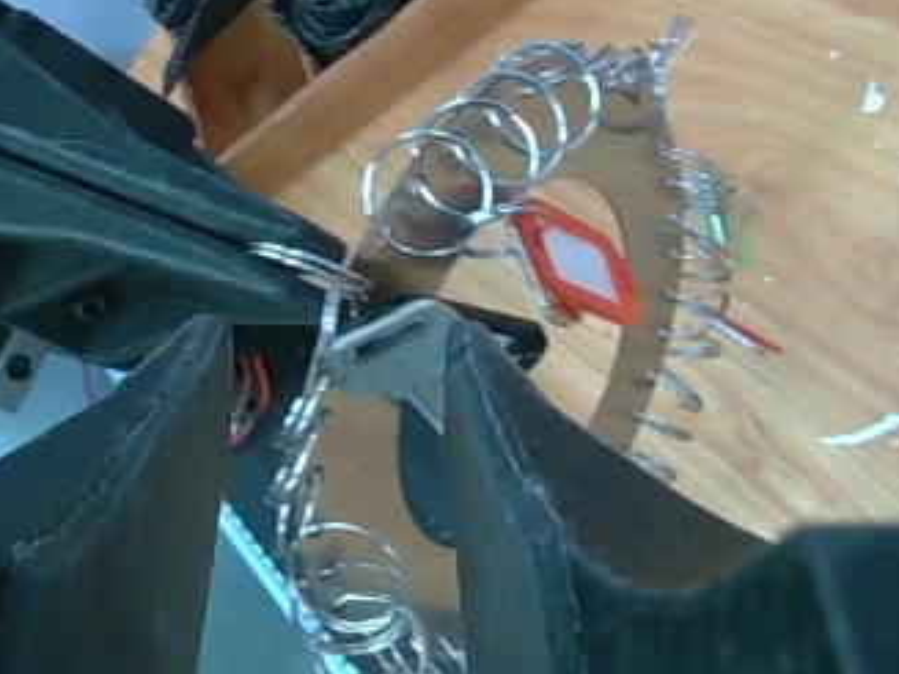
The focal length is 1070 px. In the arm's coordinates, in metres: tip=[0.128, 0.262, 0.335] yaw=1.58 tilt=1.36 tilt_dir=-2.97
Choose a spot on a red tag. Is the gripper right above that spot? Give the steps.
Red tag: pixel (575, 262)
Spot straight below the gripper: (896, 566)
Error right in the image: about 0.007 m (measured parallel to the ground, though from here the point appears left of the landing spot)
Error up in the image: about 0.032 m
Image right, in the arm's axes = (cos(yaw), sin(yaw)) = (cos(1.58), sin(1.58)) = (-0.009, 1.000)
Image up, in the arm's axes = (-sin(yaw), cos(yaw)) = (-1.000, -0.009)
Move = error right * image right + error up * image up = 0.007 * (-0.009, 1.000) + 0.032 * (-1.000, -0.009) = (-0.032, 0.007) m
Goal = tip + move = (0.128, 0.262) + (-0.032, 0.007) = (0.096, 0.269) m
Distance to move = sqrt((-0.032)^2 + 0.007^2) = 0.033 m
Lined up (within 0.02 m)? 0.033 >= 0.02, so no
